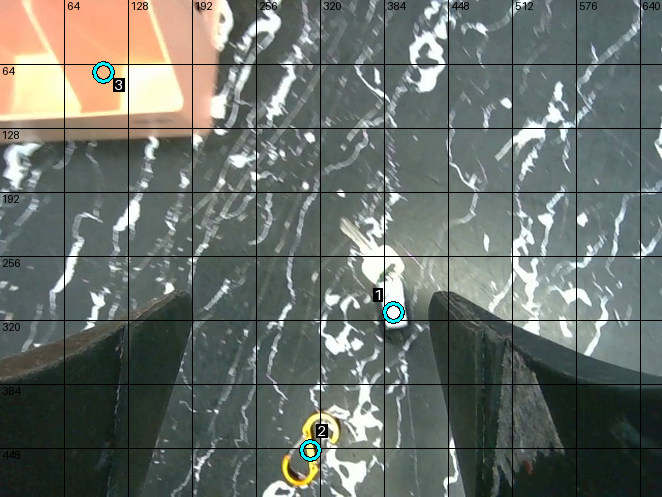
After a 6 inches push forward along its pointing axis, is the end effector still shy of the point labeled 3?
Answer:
yes
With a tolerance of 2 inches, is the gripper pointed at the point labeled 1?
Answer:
no
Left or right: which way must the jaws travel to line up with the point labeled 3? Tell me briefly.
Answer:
Hmm, left.
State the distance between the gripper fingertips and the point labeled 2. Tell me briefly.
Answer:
6.3 inches in a straight line.
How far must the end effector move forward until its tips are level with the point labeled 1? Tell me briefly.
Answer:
2.2 inches from the fingertips.
